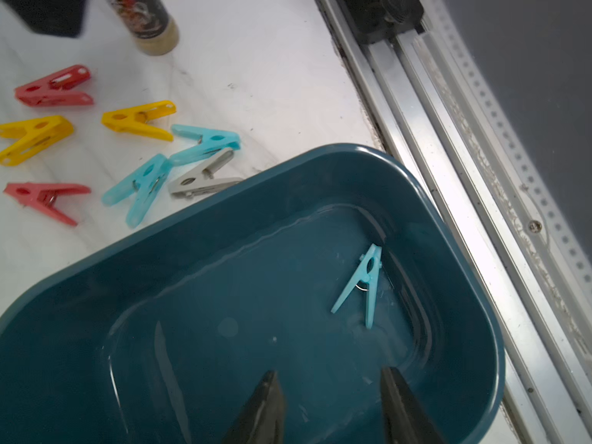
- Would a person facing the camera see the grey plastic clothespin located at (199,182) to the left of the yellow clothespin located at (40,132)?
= yes
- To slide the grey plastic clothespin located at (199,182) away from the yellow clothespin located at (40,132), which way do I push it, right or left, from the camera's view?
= right
